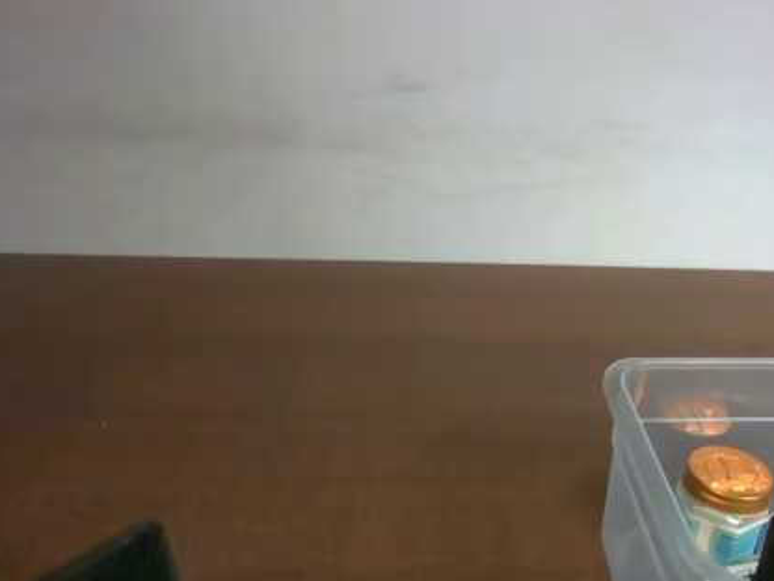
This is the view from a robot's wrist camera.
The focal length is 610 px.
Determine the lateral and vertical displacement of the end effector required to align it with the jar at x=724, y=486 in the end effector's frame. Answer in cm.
Move 11.1 centimetres right and 10.4 centimetres down.
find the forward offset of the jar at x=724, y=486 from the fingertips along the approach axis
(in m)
Estimated 0.139 metres.
